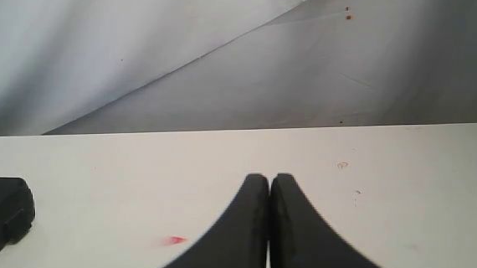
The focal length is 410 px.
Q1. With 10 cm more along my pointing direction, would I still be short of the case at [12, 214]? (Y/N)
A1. Y

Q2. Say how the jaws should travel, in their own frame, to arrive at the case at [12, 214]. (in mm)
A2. left by 255; down by 176; forward by 264

